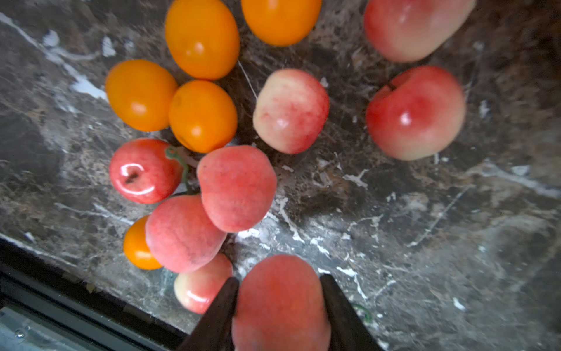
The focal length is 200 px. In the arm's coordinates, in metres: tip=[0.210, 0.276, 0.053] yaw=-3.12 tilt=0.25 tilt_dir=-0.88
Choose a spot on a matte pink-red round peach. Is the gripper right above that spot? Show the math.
Matte pink-red round peach: at (280, 306)
Where the gripper would land: (290, 237)
Offset right in the picture ≈ 0.003 m
Offset up in the picture ≈ 0.013 m, ignoring height (the point only appears below the landing spot because of the viewpoint)
Picture right, in the arm's axes = (cos(yaw), sin(yaw)) = (cos(-3.12), sin(-3.12)) = (-1.000, -0.022)
Picture up, in the arm's axes = (-sin(yaw), cos(yaw)) = (0.022, -1.000)
Move = offset right · picture right + offset up · picture up = 0.003 · (-1.000, -0.022) + 0.013 · (0.022, -1.000) = (-0.003, -0.013) m
Goal = tip + move = (0.210, 0.276) + (-0.003, -0.013) = (0.207, 0.263) m
Distance to move = √((-0.003)² + (-0.013)²) = 0.013 m
Lined up (within 0.02 m)? 0.013 < 0.02, so yes
